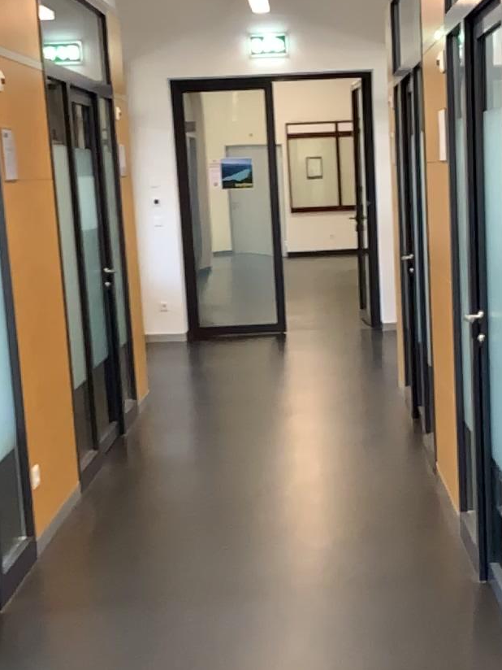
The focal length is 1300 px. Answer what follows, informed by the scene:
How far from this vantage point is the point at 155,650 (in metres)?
4.31

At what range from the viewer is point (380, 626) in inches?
172

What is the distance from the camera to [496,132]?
4357 millimetres

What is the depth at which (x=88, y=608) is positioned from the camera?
478 cm
